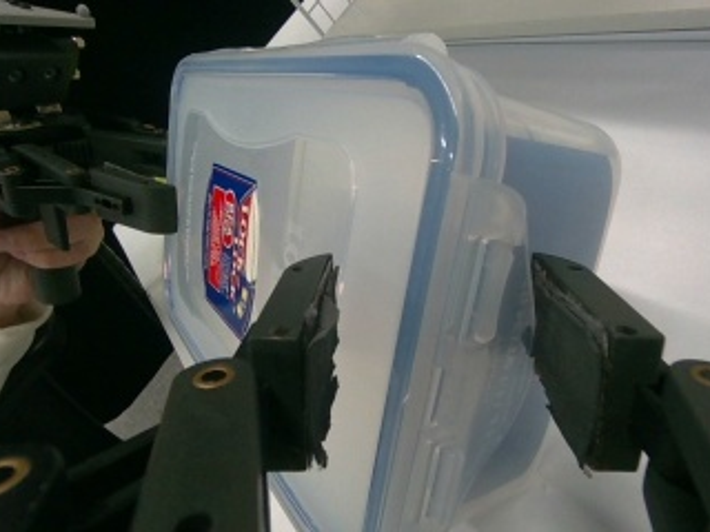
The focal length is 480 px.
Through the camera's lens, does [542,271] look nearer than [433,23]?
Yes

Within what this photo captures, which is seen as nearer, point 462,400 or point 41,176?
point 462,400

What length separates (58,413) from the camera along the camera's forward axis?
0.49 m

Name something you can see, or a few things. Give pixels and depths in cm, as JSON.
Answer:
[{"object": "container", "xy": [311, 209], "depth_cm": 14.4}]

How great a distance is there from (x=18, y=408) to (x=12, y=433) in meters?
0.03

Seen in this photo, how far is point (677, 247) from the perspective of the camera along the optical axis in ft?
0.51

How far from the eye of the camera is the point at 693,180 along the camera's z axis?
6.45 inches

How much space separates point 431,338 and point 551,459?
0.09 m

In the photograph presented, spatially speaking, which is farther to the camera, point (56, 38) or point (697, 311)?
point (56, 38)

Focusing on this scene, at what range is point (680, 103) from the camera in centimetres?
18.3

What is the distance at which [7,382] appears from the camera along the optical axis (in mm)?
443

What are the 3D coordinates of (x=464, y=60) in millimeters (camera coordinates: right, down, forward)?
(68, -127, 294)

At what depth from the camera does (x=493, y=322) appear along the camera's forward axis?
9.1 centimetres

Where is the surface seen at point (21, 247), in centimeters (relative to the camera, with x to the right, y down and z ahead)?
(-18.6, -1.1, 28.3)

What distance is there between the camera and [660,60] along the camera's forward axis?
0.20 m

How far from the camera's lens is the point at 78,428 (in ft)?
1.69

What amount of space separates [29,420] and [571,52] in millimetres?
541
